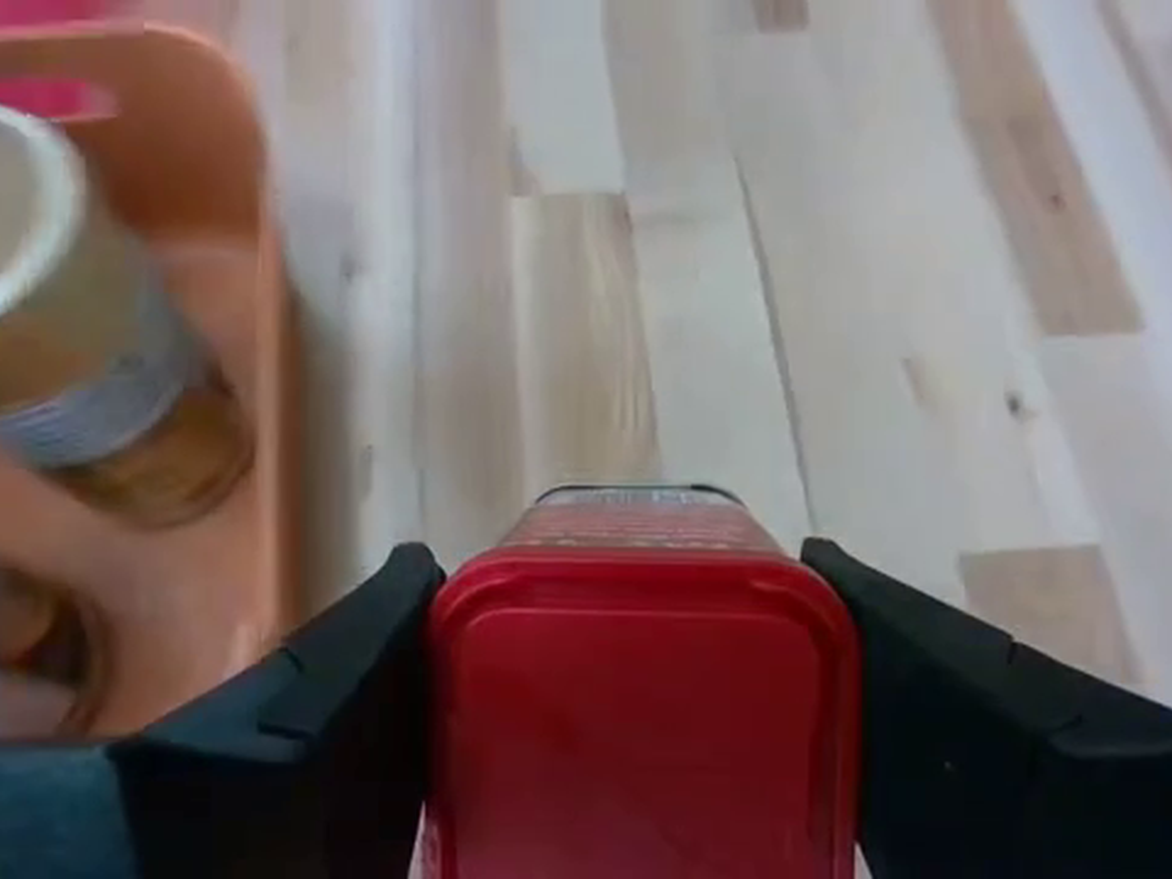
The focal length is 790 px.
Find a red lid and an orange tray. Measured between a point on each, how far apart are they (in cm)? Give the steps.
Red lid: at (645, 711), depth ≈ 7.8 cm
Orange tray: at (189, 584), depth ≈ 23.5 cm
Difference in the image plane ≈ 11.7 cm
Depth difference = 23.5 - 7.8 = 15.7 cm
Straight-line distance = √(difference in the image plane² + depth difference²) = √(11.7² + 15.7²) = 19.6 cm
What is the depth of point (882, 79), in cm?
32.4
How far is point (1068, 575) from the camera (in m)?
0.244
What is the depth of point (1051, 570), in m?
0.244
